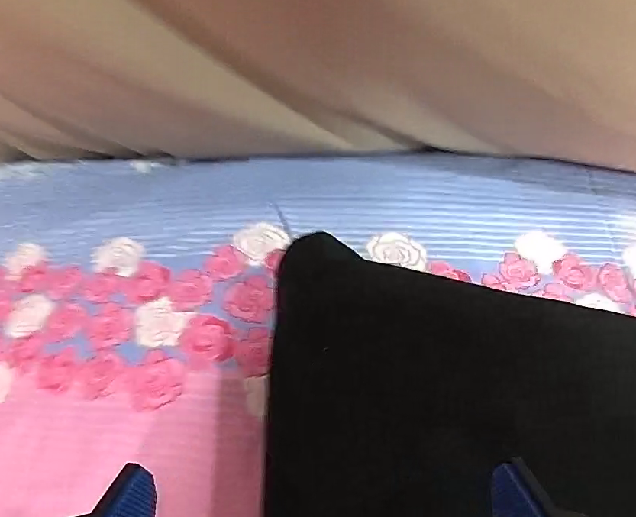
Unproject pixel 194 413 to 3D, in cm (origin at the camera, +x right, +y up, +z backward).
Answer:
(-6.3, -7.6, -22.2)

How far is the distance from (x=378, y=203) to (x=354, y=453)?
181 mm

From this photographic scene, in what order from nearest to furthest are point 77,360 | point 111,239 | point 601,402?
1. point 601,402
2. point 77,360
3. point 111,239

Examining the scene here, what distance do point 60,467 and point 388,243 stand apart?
0.232 m

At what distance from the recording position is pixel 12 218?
343mm

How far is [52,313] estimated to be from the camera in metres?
0.272

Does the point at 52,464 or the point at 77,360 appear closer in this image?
the point at 52,464

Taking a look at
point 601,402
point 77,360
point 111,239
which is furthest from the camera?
point 111,239

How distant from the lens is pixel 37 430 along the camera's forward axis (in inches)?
8.49

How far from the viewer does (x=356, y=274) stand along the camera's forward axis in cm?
24.6

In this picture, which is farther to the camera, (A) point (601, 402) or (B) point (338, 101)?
(B) point (338, 101)

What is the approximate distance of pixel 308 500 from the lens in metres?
0.171

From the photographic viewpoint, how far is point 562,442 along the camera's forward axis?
18.5 centimetres

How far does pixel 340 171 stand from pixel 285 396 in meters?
0.188

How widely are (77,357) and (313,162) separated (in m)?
0.216

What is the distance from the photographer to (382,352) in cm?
21.7

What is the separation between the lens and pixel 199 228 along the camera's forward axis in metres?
0.314

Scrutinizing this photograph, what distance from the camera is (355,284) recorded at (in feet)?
0.794

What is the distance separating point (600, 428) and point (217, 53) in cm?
29.8

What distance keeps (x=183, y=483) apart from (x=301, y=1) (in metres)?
0.249

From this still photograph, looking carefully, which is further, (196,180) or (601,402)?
(196,180)

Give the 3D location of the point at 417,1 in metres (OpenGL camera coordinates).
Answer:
(0.049, 0.135, -0.214)

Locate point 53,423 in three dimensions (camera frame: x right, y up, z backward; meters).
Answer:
(-0.147, -0.085, -0.219)
